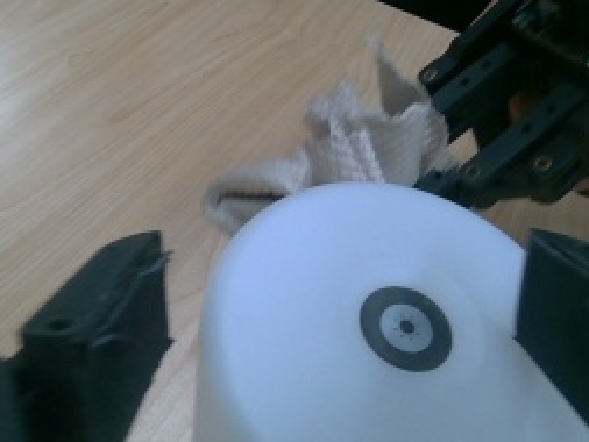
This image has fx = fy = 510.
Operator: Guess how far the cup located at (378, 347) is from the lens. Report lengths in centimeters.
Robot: ~8.7 cm
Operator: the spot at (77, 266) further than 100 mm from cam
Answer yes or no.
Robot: Yes
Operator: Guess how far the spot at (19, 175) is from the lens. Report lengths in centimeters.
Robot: ~26.1 cm
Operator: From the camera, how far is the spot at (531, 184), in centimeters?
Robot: ~17.3 cm
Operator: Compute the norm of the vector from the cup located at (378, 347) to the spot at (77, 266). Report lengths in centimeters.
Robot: ~18.6 cm
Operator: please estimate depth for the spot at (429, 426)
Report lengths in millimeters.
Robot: ~80 mm
